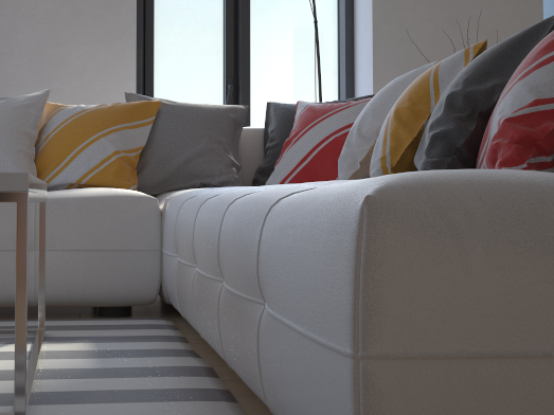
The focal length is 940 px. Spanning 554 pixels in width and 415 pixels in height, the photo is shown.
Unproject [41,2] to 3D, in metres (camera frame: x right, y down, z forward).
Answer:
(-1.23, -1.08, 4.80)

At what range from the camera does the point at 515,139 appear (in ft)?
6.28

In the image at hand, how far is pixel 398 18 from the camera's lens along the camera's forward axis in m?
5.22

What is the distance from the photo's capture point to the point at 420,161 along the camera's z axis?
242 cm

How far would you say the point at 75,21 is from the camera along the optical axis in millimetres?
4840

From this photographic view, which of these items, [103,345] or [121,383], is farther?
[103,345]

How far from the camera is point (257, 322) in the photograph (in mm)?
1517

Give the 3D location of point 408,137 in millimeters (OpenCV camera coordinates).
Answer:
(365, -198, 2654)

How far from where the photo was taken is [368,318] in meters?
1.01

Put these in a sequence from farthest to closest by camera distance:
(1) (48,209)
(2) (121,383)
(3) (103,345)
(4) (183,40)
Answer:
(4) (183,40), (1) (48,209), (3) (103,345), (2) (121,383)

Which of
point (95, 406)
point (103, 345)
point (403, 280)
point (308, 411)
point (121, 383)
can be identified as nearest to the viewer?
point (403, 280)

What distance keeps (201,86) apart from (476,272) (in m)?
4.54

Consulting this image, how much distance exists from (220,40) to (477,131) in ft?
11.2

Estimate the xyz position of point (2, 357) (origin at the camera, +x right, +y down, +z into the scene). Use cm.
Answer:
(-67, 37, 227)

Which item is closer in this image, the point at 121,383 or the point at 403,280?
the point at 403,280

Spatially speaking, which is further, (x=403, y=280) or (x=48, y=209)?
(x=48, y=209)

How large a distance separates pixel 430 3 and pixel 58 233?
298 cm

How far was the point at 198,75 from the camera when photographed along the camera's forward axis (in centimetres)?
545

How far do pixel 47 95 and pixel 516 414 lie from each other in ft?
10.3

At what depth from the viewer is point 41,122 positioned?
389cm

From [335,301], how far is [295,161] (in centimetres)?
259

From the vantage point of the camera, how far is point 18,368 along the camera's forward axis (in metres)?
1.60

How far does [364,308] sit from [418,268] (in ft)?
0.24
